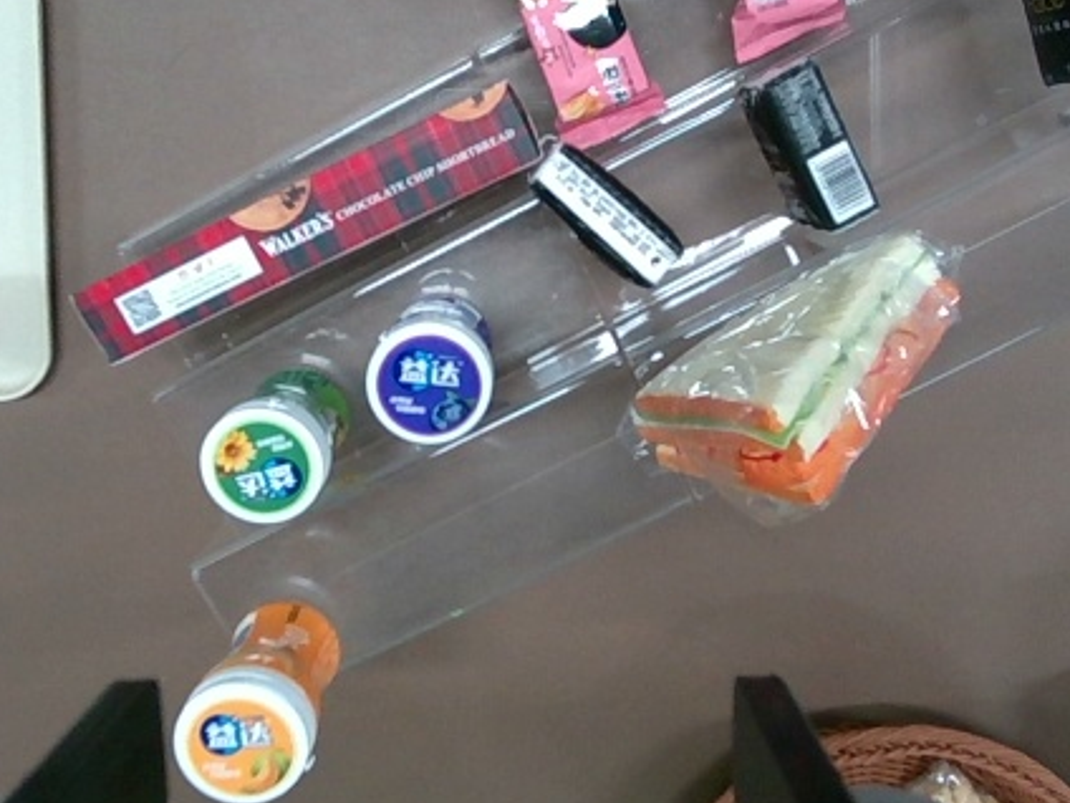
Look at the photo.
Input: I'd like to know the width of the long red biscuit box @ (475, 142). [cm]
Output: That'd be about 3.9 centimeters.
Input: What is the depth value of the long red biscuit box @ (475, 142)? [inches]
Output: I'd estimate 18.0 inches.
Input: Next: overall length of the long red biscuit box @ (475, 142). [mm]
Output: Around 237 millimeters long.
